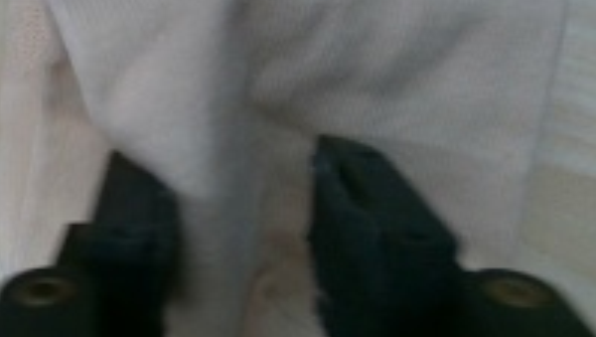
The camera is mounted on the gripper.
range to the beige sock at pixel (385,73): 10.4 centimetres
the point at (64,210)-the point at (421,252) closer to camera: The point at (421,252)
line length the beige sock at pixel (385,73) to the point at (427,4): 1.2 centimetres
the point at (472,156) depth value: 11.0 centimetres
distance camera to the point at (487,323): 7.0 centimetres
